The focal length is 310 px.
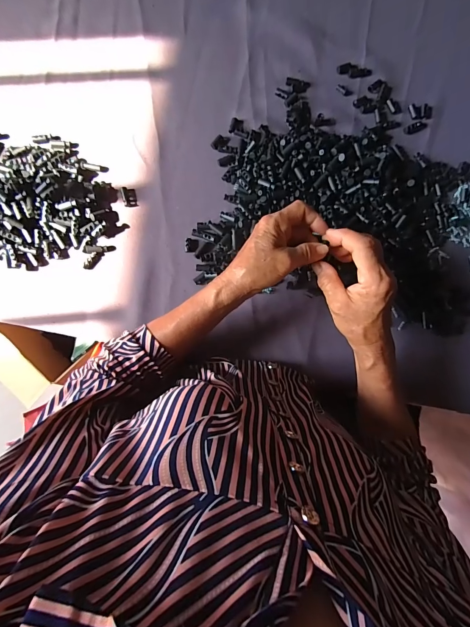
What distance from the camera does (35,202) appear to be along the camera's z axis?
0.374 metres

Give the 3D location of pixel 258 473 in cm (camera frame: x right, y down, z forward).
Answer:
(1.5, 10.5, 20.9)

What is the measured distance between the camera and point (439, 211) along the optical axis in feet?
1.439

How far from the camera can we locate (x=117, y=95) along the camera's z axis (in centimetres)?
40.8

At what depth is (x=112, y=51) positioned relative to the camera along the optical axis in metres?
0.406

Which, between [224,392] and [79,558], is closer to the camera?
[79,558]

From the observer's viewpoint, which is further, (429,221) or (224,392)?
(429,221)

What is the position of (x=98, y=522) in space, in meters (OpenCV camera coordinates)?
(-0.072, 0.110, 0.167)

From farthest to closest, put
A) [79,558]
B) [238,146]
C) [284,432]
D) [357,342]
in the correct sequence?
[238,146], [357,342], [284,432], [79,558]

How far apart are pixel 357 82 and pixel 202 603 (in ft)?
1.856

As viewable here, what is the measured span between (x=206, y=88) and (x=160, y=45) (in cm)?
8.1

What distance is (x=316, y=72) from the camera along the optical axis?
423 millimetres

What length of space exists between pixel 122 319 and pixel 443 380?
449mm

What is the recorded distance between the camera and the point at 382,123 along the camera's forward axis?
1.418 feet

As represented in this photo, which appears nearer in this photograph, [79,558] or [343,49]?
[79,558]

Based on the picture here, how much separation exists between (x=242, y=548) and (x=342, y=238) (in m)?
0.270

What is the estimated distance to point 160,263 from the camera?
16.13 inches

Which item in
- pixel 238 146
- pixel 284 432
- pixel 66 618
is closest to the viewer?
pixel 66 618

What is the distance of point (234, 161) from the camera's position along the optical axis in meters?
0.410

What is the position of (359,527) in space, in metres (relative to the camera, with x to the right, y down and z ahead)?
(0.081, 0.139, 0.207)

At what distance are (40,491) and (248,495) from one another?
0.124 m

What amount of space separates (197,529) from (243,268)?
0.216 m

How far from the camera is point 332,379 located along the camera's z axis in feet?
1.394
